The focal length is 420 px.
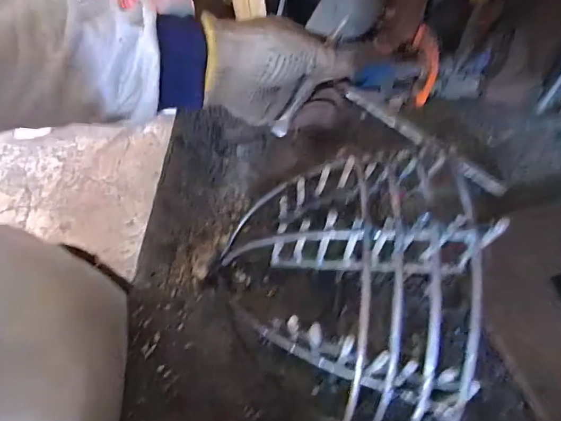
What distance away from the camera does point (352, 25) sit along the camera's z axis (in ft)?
3.953

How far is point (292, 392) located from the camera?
0.335m

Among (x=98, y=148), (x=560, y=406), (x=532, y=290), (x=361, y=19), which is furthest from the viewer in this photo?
(x=98, y=148)

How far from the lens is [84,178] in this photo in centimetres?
148.9

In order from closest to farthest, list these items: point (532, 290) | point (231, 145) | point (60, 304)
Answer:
point (60, 304)
point (532, 290)
point (231, 145)

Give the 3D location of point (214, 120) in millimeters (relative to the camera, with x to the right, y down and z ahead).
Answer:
(-69, -95, 444)

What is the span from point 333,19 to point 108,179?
91.4 centimetres

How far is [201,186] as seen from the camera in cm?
41.1

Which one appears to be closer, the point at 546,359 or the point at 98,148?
the point at 546,359

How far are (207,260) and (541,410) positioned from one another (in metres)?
0.283

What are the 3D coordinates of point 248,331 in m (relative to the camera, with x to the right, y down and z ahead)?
(-0.027, 0.103, 0.357)

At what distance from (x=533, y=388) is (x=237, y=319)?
0.761 ft

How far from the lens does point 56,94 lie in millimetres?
302

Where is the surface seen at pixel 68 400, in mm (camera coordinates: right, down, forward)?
(-117, 104, 232)

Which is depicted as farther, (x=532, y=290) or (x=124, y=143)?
(x=124, y=143)

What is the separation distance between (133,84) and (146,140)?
1.301 m

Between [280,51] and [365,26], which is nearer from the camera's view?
[280,51]

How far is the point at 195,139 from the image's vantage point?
43.6 cm

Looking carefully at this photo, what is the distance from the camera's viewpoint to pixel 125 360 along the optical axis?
1.090 feet

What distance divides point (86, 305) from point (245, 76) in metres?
0.210

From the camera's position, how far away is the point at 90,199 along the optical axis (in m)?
1.445

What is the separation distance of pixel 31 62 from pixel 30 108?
3.9cm

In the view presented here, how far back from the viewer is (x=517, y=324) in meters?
0.334
